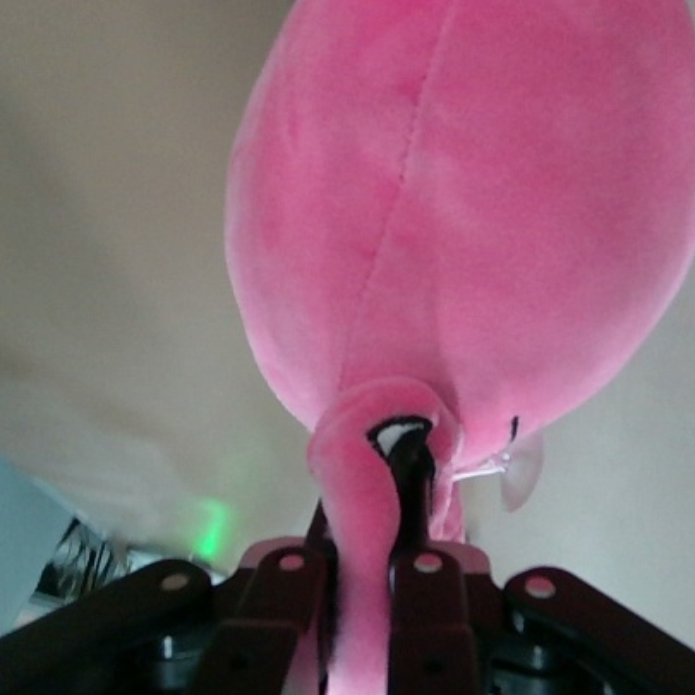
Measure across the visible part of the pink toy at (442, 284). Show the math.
Actual span ~ 11.6 cm
Edges: (237, 134), (593, 395)
Span in pixels = sqrt((593 - 237)**2 + (395 - 134)**2) = 441 px
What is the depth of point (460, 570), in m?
0.119
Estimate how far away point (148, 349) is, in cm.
53.2
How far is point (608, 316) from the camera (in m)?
0.170
